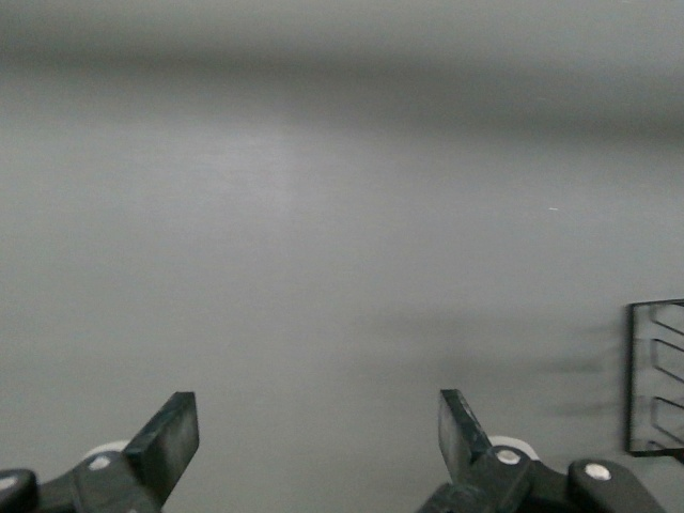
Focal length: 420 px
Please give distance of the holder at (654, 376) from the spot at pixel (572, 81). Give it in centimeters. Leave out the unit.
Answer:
44.0
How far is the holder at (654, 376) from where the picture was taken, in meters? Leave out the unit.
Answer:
0.600
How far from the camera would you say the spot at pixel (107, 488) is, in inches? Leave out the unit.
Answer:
3.8
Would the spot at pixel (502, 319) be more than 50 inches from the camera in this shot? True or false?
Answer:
false
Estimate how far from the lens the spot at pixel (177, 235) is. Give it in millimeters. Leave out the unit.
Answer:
582
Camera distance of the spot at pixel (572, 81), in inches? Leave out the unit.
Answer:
22.2
